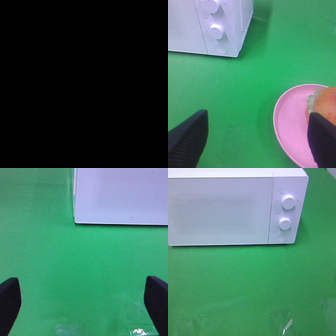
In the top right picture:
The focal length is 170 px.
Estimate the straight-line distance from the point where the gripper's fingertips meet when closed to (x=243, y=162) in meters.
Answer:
0.263

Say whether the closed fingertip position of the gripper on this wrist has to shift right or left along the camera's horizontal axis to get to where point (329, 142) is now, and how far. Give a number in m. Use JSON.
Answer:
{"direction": "right", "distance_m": 0.035}

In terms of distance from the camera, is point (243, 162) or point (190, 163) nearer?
point (190, 163)

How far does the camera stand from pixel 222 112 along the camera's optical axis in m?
0.425

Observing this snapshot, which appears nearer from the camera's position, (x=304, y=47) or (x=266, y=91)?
(x=266, y=91)

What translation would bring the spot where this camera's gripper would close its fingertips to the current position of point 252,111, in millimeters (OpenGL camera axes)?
(-5, -38, -301)

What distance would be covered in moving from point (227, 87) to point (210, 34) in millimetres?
144

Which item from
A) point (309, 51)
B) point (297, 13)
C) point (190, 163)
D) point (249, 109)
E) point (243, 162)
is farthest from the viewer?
point (297, 13)

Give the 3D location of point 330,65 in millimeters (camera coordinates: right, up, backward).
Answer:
(234, 57, -514)

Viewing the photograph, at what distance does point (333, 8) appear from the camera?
729 mm

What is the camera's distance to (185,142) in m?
0.084

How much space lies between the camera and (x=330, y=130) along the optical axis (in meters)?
0.093

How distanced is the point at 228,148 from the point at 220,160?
0.026 m

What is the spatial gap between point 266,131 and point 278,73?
178 millimetres

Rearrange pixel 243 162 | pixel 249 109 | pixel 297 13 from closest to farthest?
1. pixel 243 162
2. pixel 249 109
3. pixel 297 13

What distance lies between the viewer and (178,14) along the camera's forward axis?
0.442 meters

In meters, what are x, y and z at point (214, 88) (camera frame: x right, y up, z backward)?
(-0.101, -0.012, -0.472)

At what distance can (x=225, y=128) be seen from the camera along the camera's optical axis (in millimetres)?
397

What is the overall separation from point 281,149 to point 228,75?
0.246 metres

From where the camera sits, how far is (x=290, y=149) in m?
0.360

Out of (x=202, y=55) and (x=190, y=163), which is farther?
(x=202, y=55)

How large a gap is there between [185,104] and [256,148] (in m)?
0.207

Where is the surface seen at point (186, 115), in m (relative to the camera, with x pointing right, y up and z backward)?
(-0.153, -0.074, -0.424)

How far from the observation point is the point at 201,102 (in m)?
0.445

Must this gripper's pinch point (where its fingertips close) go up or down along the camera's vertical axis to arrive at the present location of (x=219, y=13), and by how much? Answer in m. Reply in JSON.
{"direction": "up", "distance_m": 0.195}

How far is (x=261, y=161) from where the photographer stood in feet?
1.152

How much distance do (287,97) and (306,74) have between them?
10.7 centimetres
